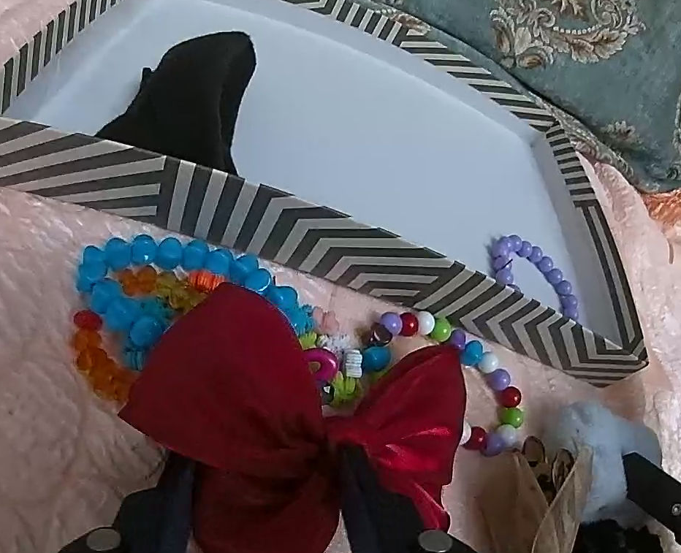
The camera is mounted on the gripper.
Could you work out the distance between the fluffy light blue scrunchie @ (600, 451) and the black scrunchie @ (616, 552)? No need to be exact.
About 0.05 m apart.
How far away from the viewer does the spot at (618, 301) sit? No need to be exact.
0.24 m from the camera.
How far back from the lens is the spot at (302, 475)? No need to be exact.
0.10 m, roughly.
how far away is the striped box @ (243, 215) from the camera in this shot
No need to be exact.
I'd say 0.15 m.
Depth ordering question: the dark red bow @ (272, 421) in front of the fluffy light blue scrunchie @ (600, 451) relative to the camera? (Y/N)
Y
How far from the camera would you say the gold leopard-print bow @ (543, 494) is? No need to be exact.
0.13 m or so.
